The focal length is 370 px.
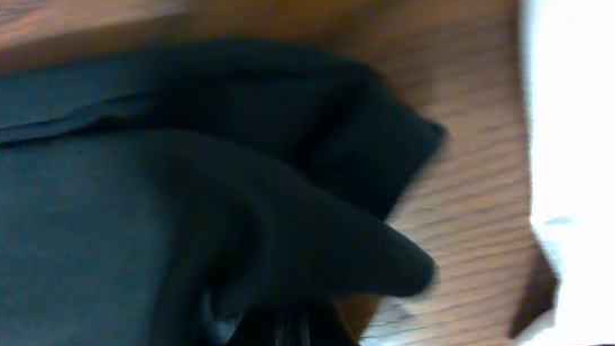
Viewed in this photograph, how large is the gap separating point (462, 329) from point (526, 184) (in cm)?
5.0

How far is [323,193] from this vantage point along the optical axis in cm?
8.6

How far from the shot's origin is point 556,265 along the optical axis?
101mm

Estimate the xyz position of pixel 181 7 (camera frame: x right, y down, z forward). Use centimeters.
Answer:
(-2.6, -3.4, 7.2)

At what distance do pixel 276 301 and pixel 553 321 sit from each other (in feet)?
0.28

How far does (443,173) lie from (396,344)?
0.194 feet

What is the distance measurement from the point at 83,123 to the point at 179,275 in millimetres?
44

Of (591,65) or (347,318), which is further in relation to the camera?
(347,318)

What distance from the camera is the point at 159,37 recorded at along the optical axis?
7.3cm

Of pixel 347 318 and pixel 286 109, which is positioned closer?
pixel 286 109

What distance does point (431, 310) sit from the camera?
11.0 centimetres

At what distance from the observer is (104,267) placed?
9.1 centimetres

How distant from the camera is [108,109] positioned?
0.253 ft

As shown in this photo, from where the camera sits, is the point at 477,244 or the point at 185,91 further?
the point at 477,244

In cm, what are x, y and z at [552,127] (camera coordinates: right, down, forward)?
(5.5, -1.0, 8.3)

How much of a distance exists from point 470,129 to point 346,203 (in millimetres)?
33

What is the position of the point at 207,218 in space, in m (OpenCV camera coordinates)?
(-0.024, 0.011, 0.087)

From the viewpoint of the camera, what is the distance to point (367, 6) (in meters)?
0.07

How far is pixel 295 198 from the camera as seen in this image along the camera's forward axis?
0.278 ft

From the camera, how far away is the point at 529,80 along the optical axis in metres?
0.08

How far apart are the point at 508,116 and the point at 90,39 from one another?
92mm
